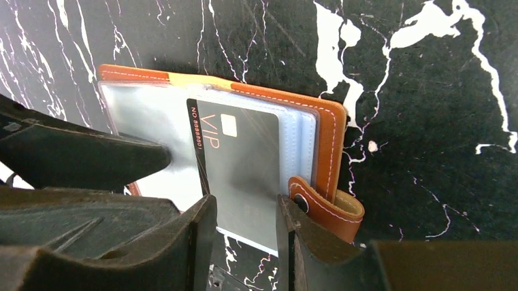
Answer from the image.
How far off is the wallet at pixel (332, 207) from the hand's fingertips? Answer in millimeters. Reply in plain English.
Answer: Straight-line range from the fingertips to the wallet at pixel (332, 207): 46 millimeters.
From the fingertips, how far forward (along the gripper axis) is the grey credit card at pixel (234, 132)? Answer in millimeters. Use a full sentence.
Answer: The approach depth from the fingertips to the grey credit card at pixel (234, 132) is about 24 millimeters.
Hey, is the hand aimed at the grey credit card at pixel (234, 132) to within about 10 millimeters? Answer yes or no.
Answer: No
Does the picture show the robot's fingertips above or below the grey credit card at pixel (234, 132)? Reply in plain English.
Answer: In the picture, the robot's fingertips are below the grey credit card at pixel (234, 132).
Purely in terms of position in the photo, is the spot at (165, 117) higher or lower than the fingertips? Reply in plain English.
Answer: The spot at (165, 117) is higher in the photo.
